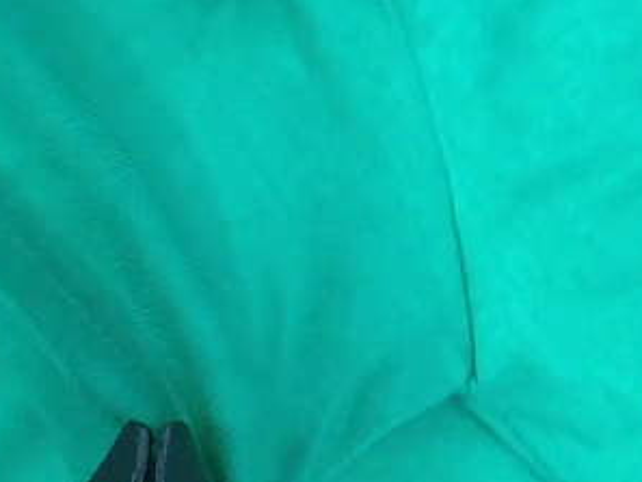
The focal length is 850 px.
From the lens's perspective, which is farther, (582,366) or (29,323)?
(582,366)

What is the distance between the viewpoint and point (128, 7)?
17.6 cm

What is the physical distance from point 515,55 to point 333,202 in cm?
4.7

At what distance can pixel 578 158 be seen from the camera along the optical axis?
0.188m

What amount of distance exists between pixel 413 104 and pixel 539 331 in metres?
0.055

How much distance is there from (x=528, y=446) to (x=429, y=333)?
36 mm

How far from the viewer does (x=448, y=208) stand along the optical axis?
184 mm

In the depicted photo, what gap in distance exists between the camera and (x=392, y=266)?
0.596ft

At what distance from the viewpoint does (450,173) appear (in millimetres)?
184

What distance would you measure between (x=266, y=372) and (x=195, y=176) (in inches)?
1.69

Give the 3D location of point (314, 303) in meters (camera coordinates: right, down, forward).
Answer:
(-0.002, 0.013, 0.178)

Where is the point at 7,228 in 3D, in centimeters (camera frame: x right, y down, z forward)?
(-6.3, -0.3, 16.5)

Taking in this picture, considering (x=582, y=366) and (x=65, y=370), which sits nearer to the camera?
(x=65, y=370)

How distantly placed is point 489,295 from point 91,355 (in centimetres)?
8.4

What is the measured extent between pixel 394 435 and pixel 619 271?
0.059 m

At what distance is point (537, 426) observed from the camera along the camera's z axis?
0.630ft

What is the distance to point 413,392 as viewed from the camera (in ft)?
0.607

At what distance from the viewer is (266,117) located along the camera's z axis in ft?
0.585

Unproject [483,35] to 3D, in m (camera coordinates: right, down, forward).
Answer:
(0.032, -0.041, 0.182)

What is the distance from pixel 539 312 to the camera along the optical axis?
189 millimetres
